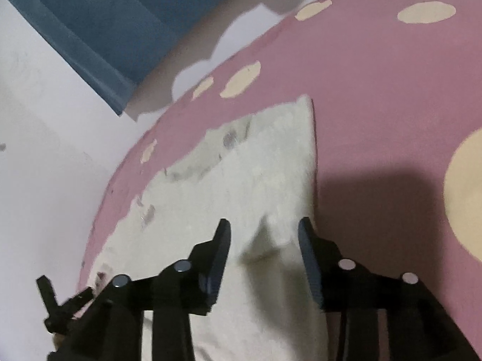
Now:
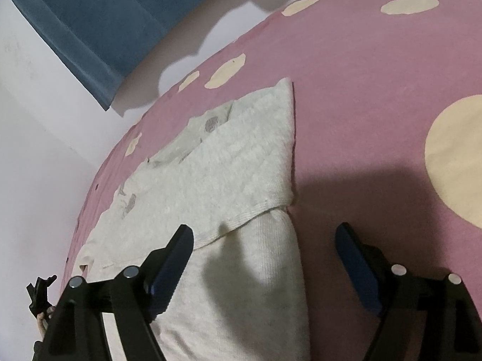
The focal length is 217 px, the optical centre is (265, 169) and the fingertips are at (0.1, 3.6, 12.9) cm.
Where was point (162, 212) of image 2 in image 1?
[183, 228]
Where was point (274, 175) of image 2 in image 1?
[298, 208]
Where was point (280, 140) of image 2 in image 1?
[302, 168]
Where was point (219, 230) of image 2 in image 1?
[243, 253]
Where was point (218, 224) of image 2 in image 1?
[242, 249]
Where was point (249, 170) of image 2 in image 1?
[272, 198]
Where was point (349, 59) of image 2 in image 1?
[368, 76]
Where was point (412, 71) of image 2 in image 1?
[432, 93]
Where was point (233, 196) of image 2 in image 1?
[257, 222]
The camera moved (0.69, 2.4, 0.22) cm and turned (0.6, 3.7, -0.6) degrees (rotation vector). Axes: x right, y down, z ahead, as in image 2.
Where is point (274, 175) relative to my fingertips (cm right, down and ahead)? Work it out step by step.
In image 1: (298, 208)
Lens distortion: small
Corrected for the turn = (298, 208) rotated by (-0.6, -3.7, 0.6) degrees = (283, 210)
Disparity in y = 210 - 175 = 35 px
Pixels from centre = 210 - 169 = 41 px
Depth = (focal length × move down - pixels from centre × move ahead) / disparity = (217 × 2.4 - 41 × 0.22) / 35 = (520.8 - 9.02) / 35 = 511.78 / 35 = 14.6 cm
Right of the camera = (x - centre x) × depth / focal length = (274 - 265) × 14.6 / 217 = 0.6 cm
Down from the camera = (y - centre y) × depth / focal length = (175 - 169) × 14.6 / 217 = 0.4 cm
Offset = (right, down, depth) - fingertips = (0.6, 0.4, 14.6) - (0.1, 3.6, 12.9) = (0.5, -3.2, 1.7) cm
Is that point where the fingertips would close? no
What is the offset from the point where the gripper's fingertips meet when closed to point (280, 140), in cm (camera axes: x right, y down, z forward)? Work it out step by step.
In image 1: (302, 168)
Lens distortion: small
Corrected for the turn = (302, 168) rotated by (-0.6, -3.7, 0.6) degrees = (288, 171)
Disparity in y = 171 - 140 = 31 px
Pixels from centre = 171 - 169 = 2 px
Depth = (focal length × move down - pixels from centre × move ahead) / disparity = (217 × 2.4 - 2 × 0.22) / 31 = (520.8 - 0.44) / 31 = 520.36 / 31 = 16.8 cm
Right of the camera = (x - centre x) × depth / focal length = (280 - 265) × 16.8 / 217 = 1.2 cm
Down from the camera = (y - centre y) × depth / focal length = (140 - 169) × 16.8 / 217 = -2.2 cm
Offset = (right, down, depth) - fingertips = (1.2, -2.2, 16.8) - (0.1, 3.6, 12.9) = (1.1, -5.8, 3.9) cm
Is that point where the fingertips would close? no
